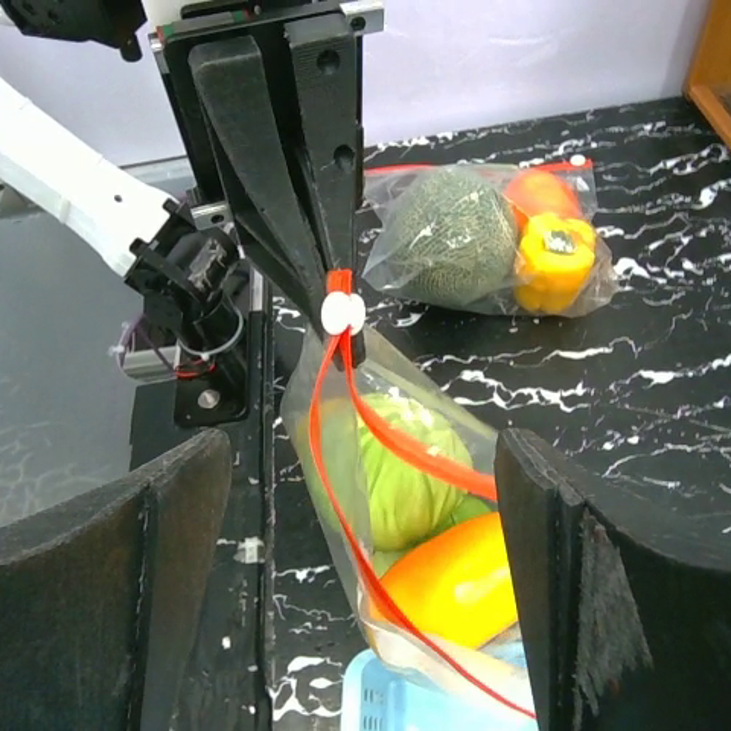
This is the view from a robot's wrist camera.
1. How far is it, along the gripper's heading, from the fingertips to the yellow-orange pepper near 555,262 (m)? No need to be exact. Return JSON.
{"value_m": 0.31}
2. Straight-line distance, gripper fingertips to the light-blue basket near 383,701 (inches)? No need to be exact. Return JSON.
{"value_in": 12}
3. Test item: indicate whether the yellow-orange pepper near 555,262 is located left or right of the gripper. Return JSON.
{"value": "right"}
